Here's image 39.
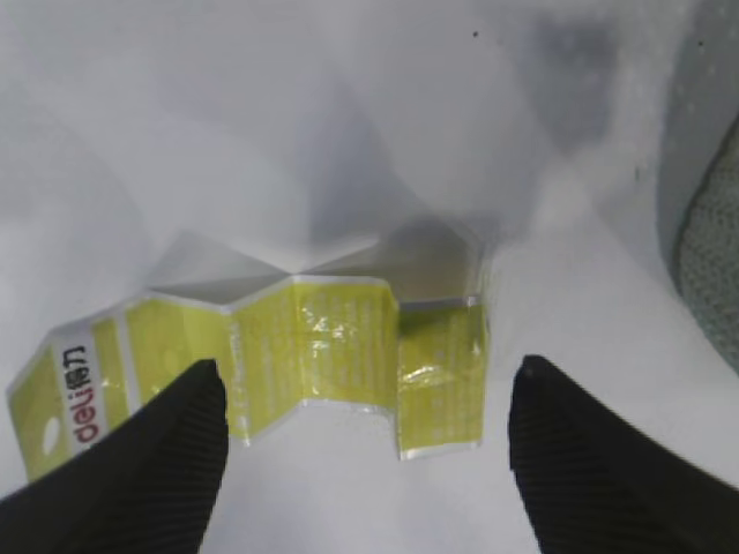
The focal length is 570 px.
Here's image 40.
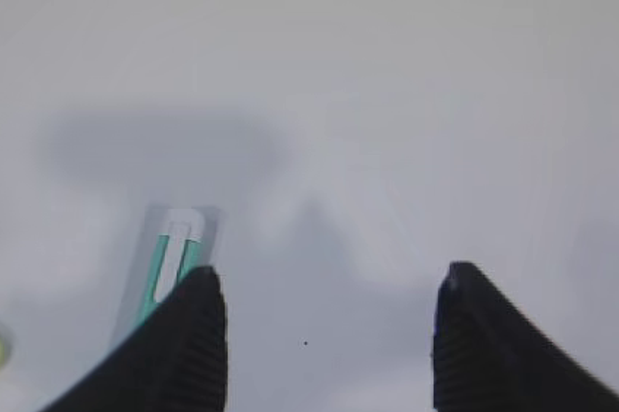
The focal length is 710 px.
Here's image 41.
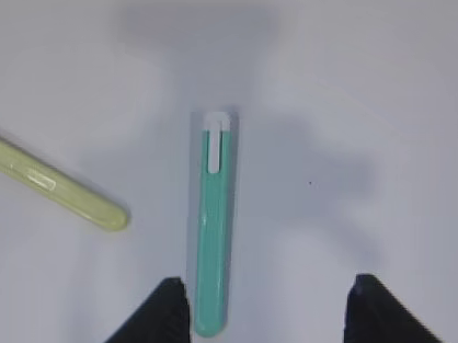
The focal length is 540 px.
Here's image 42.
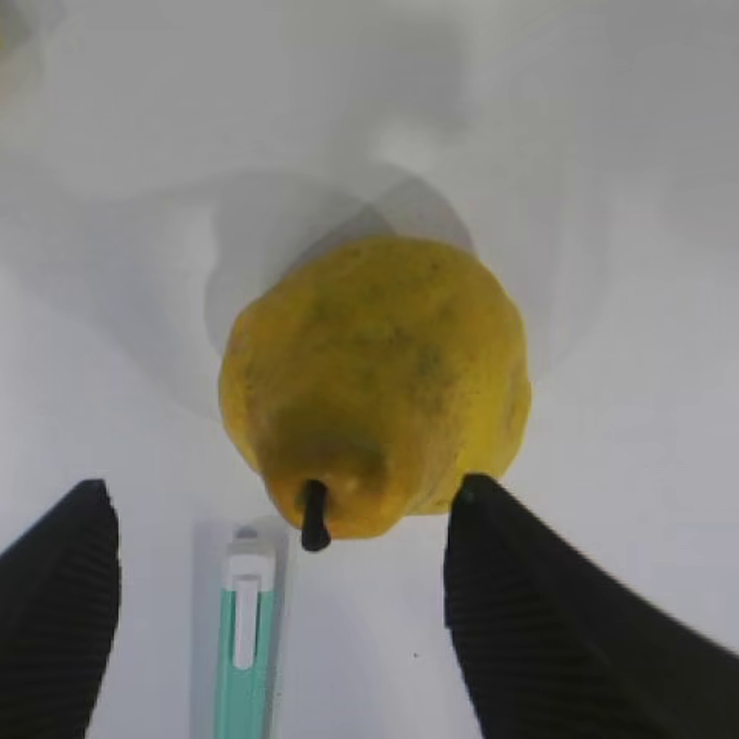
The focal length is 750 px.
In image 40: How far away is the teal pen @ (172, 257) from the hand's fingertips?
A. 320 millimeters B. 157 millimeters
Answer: B
